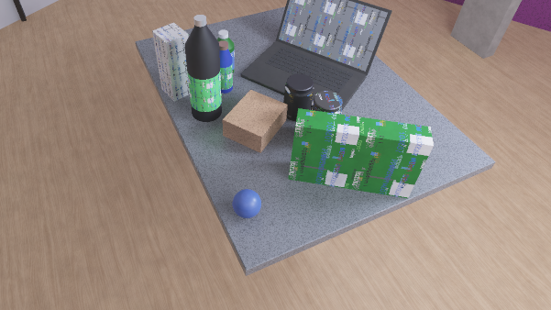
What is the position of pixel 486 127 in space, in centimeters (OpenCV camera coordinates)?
(116.1, -15.9, 242.5)

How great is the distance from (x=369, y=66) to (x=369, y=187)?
468 millimetres

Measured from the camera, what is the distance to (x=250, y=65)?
4.475 feet

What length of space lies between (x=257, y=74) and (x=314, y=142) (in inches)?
17.85

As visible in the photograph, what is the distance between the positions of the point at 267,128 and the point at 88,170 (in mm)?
1306

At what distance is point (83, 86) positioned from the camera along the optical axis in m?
2.441

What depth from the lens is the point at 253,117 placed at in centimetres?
113.3

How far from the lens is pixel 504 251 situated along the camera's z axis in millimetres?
1919

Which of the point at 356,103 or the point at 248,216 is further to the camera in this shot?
the point at 356,103

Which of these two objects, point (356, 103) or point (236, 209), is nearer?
point (236, 209)

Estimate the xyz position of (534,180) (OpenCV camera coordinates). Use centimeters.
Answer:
(127.3, 11.9, 219.5)

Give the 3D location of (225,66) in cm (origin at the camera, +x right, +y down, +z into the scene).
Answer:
(-14.4, -25.6, 121.0)

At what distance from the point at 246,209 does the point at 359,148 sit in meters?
0.288

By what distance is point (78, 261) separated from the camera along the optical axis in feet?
5.705

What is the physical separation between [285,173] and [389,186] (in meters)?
0.253

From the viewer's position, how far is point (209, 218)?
191.7 centimetres

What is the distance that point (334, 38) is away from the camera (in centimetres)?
137.6

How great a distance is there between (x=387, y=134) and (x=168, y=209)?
1268 millimetres

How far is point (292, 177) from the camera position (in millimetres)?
1076

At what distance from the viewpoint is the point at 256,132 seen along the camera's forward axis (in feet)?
3.602
